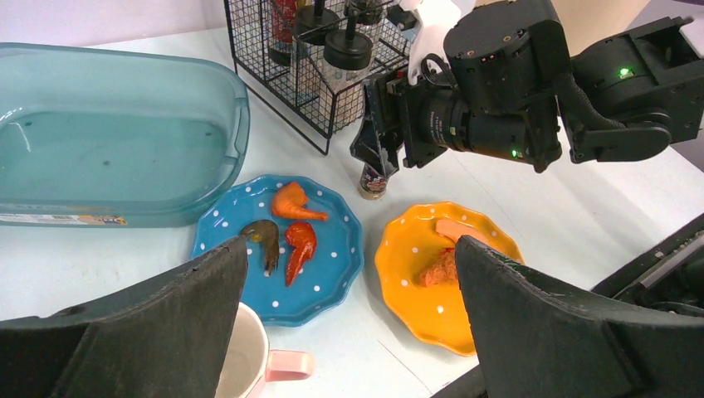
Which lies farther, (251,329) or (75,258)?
(75,258)

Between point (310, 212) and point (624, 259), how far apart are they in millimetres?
453

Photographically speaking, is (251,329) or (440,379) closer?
(251,329)

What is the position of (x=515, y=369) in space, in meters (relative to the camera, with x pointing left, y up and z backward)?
(-0.043, -0.045, -0.095)

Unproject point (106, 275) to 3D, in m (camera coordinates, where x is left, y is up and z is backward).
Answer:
(0.274, -0.084, -0.391)

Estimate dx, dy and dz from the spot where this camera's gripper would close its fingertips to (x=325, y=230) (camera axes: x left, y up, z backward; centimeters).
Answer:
(3.4, -1.9, -30.1)

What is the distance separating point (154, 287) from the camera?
0.297 ft

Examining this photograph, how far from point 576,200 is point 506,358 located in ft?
1.821

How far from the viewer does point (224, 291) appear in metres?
0.122

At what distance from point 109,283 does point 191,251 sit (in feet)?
0.302

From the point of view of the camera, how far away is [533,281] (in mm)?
93

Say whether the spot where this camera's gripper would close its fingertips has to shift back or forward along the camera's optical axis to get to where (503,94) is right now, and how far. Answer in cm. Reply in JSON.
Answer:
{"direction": "forward", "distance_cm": 8.7}

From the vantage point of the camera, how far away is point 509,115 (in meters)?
0.261

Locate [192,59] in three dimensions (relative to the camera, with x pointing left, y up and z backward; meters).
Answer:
(0.222, 0.192, -0.485)

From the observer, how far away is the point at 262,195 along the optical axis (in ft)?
1.526

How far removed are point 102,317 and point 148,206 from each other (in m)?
0.348

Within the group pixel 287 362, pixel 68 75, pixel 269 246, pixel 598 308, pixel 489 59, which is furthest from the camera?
pixel 68 75

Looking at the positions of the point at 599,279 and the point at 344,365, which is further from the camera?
the point at 599,279

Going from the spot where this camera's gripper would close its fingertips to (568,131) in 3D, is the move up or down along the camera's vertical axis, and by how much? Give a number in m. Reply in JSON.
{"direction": "up", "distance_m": 0.067}

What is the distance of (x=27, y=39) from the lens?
552 millimetres

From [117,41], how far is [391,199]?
1.805ft

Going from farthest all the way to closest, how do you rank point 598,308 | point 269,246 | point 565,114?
point 269,246 > point 565,114 > point 598,308

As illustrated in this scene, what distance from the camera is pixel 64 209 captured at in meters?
0.351

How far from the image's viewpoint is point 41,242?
0.401 meters

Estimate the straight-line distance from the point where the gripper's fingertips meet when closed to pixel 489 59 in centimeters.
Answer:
15.2

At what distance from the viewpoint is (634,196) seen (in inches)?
22.98

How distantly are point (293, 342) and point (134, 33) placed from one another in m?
0.597
